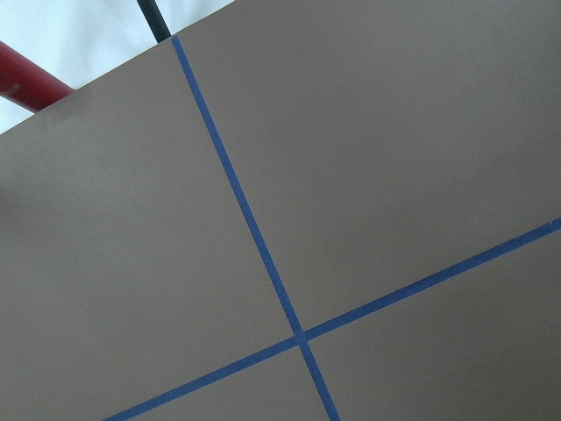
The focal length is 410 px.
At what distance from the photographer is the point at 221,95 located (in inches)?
19.20

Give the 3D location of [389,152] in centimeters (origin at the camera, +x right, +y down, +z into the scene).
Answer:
(11.5, -6.4, 43.3)

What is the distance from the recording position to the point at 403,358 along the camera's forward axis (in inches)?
15.63

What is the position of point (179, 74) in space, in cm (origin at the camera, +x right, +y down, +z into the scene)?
(-12.6, -17.2, 50.5)

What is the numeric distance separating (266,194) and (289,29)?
7.88 inches

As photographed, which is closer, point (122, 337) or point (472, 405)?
point (472, 405)

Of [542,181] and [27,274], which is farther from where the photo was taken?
[27,274]

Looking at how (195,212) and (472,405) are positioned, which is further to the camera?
(195,212)

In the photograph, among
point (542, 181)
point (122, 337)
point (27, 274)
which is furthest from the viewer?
point (27, 274)

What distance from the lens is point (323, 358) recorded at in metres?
0.413

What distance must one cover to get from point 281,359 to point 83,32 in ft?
2.020

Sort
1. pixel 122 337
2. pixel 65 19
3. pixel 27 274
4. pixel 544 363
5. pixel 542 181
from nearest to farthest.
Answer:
pixel 544 363, pixel 542 181, pixel 122 337, pixel 27 274, pixel 65 19

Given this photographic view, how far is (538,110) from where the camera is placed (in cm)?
40.8

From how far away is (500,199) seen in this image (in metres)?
0.402

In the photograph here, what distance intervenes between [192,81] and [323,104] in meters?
0.167

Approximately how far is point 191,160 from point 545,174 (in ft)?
1.229

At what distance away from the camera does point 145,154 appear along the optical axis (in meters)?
0.496

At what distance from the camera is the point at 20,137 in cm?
54.2

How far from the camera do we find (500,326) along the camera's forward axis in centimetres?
38.4

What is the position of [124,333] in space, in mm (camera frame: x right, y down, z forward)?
(-177, 137, 463)

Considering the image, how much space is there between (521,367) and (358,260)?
0.177 m

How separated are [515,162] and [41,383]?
0.575 m

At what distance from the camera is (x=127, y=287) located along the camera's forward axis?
47.2cm
